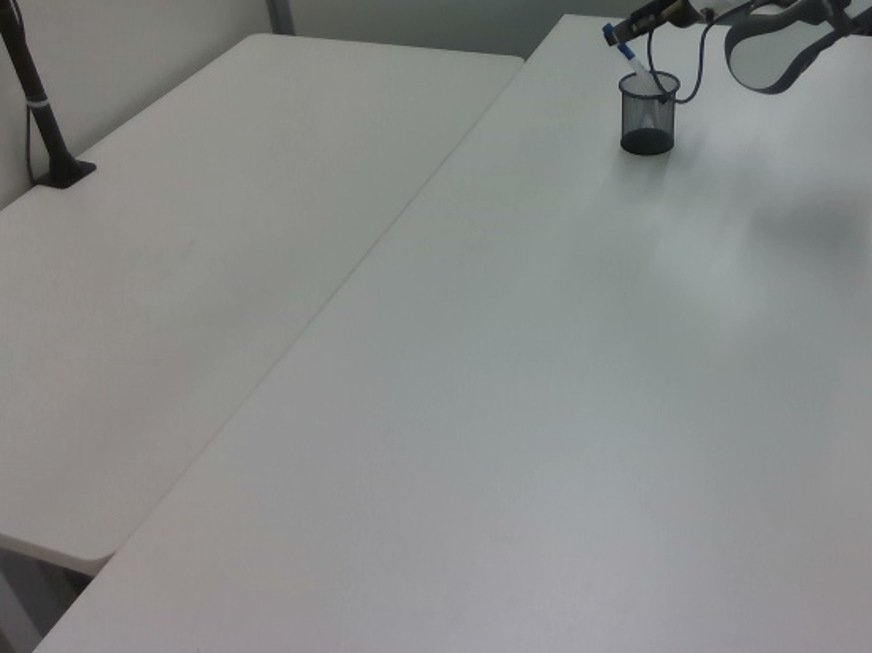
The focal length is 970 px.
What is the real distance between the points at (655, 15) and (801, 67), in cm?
25.2
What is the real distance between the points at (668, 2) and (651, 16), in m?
0.038
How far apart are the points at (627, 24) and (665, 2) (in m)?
0.059
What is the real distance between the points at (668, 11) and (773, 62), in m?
0.211
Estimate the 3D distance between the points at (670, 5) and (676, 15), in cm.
1.5
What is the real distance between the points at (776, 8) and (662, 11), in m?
0.189
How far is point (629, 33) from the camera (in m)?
1.324
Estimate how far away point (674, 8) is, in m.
1.281
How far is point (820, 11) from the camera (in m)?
1.073
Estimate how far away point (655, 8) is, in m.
1.302
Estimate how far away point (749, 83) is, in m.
1.169
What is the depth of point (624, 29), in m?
1.329
